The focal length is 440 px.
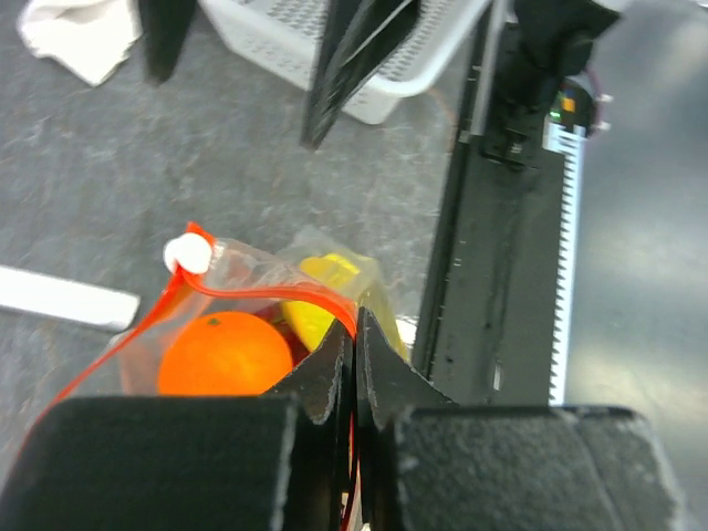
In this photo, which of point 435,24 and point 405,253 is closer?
point 405,253

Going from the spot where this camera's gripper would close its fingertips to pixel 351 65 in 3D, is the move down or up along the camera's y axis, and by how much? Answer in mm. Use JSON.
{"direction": "up", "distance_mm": 103}

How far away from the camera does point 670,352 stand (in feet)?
1.402

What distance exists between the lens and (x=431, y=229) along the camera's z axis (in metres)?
0.438

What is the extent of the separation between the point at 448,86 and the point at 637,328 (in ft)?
1.081

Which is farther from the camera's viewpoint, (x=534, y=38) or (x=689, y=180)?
(x=689, y=180)

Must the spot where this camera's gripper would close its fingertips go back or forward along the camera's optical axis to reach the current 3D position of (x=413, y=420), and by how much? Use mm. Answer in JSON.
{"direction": "back", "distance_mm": 115}

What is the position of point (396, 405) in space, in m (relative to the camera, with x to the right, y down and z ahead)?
(0.006, 0.024, 0.076)

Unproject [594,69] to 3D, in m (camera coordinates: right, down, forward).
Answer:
(0.295, -0.250, 0.540)

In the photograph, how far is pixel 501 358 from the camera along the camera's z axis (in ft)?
1.321

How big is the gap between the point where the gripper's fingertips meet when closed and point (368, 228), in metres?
0.286

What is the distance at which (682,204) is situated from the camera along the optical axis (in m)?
0.488

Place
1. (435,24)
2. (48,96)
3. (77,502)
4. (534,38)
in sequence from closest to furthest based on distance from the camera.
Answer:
(77,502), (534,38), (48,96), (435,24)

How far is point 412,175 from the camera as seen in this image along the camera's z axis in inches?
17.91

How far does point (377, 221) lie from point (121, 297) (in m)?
0.239

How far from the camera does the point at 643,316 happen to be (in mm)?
436

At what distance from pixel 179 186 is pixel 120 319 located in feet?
0.458

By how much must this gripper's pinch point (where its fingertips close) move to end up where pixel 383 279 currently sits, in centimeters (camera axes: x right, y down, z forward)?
(2.3, -0.7, 26.5)

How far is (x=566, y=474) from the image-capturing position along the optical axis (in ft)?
0.100

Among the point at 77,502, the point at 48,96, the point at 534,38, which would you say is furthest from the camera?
the point at 48,96

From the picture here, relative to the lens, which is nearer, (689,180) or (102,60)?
(102,60)

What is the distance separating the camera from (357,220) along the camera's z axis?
430mm

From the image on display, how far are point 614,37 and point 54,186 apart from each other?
679 mm

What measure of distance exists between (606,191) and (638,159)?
2.69 inches

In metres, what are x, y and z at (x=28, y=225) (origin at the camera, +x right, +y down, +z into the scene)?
(-0.299, -0.038, 0.386)

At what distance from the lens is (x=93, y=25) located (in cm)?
44.3

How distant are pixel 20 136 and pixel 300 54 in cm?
28.0
